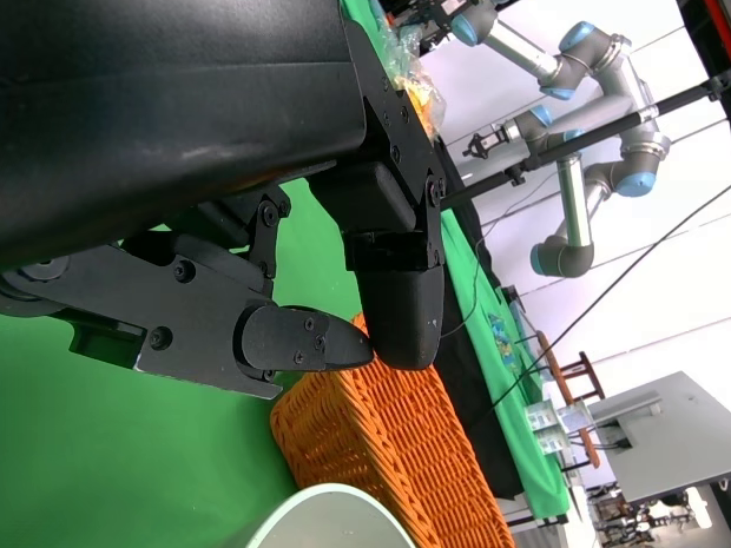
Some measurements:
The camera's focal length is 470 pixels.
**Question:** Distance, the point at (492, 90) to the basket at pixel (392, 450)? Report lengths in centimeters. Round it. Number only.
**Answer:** 171

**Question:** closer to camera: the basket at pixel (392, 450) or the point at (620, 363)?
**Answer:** basket at pixel (392, 450)

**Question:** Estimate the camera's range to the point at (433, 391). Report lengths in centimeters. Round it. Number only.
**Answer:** 46

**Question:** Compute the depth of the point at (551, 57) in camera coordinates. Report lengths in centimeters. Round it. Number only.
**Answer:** 144

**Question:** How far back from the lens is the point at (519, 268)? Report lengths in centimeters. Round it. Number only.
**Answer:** 187

